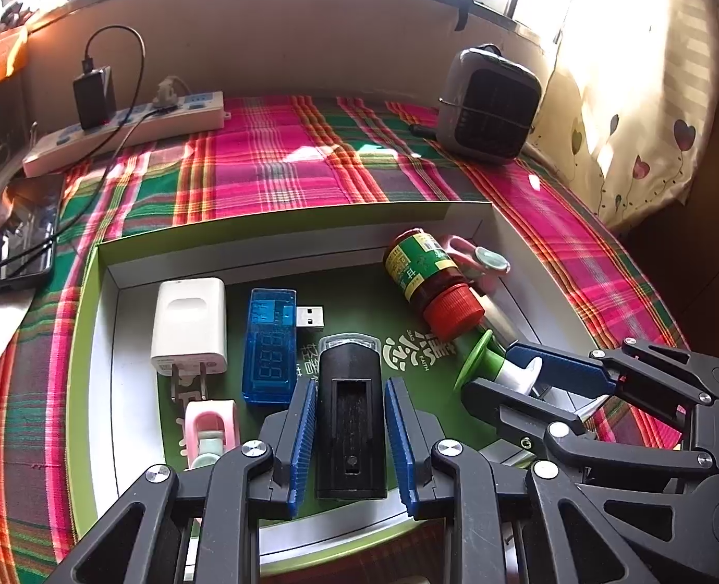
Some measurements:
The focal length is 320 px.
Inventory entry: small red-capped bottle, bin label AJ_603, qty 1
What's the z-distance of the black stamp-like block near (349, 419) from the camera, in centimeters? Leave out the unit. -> 10.4
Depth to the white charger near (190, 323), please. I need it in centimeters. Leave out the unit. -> 11.9
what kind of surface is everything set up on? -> It's a table covered with a bright multicolored plaid cloth.
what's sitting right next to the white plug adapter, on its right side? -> A translucent blue USB device is just to the right of it.
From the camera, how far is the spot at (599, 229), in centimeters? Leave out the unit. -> 32.9
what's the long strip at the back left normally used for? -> It's a power strip, used to plug in several devices from one outlet.
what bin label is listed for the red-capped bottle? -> AJ_603
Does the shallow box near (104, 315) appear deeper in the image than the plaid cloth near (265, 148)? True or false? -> False.
